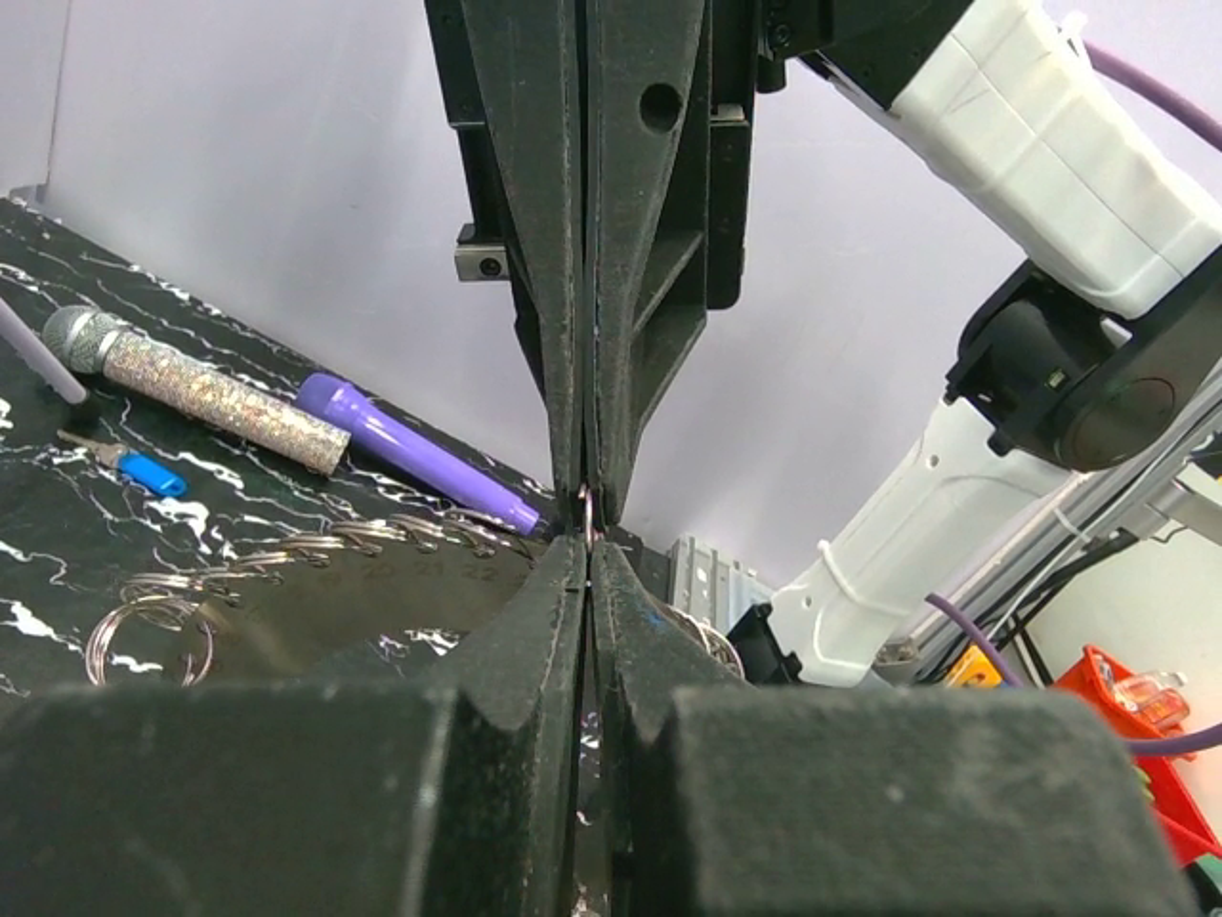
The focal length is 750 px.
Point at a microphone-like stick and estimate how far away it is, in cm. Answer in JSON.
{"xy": [83, 335], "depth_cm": 54.3}
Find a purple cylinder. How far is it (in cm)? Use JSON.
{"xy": [333, 400], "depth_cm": 63.1}
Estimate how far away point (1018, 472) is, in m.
0.39
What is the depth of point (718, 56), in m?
0.17
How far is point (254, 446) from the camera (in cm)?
60.4
